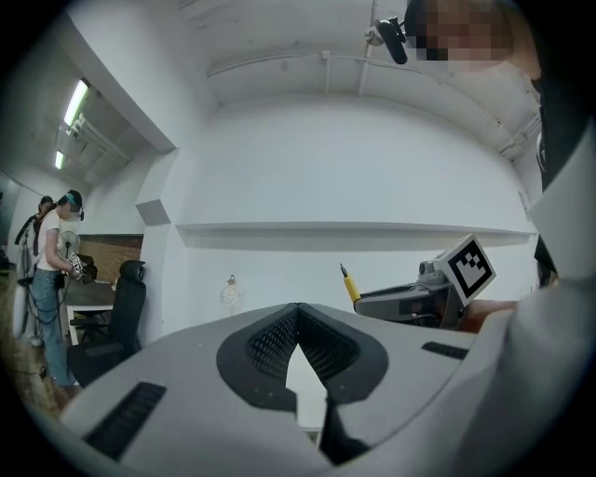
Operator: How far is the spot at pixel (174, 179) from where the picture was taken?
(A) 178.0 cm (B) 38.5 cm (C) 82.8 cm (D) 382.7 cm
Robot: C
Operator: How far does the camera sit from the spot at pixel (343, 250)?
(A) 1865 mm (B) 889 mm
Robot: B
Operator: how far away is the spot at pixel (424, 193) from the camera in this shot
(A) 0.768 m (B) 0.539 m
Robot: A
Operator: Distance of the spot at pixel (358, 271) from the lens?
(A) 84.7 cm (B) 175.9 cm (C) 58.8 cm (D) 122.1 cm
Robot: A
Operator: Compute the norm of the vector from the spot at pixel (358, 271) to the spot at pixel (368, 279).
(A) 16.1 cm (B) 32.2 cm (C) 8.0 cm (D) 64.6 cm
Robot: C
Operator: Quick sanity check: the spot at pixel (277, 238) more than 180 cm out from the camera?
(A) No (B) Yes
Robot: A
